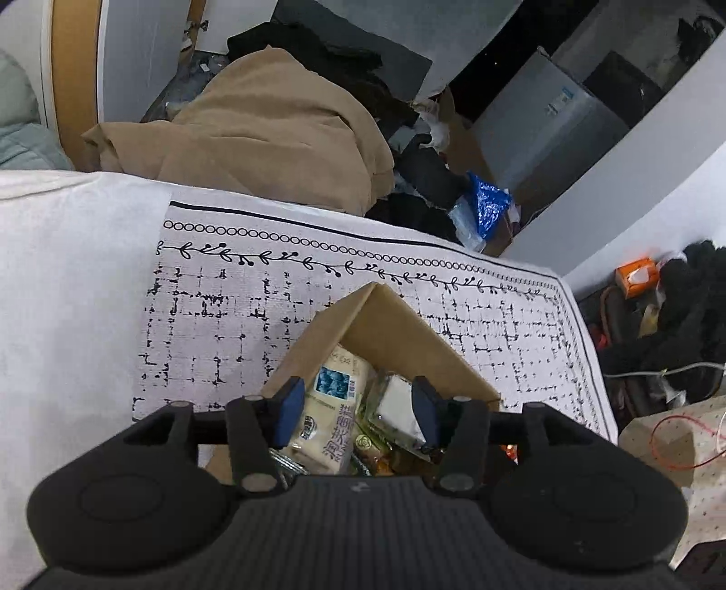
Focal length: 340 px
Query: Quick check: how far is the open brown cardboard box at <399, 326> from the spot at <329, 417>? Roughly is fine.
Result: approx. 9 cm
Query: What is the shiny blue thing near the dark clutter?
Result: A crinkled blue plastic packet
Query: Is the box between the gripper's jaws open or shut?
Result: The box is open.
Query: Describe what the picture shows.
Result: A black gripper is over an open cardboard box of packaged items on a white surface with a black-patterned cloth, with a brown cloth and assorted clutter behind it.
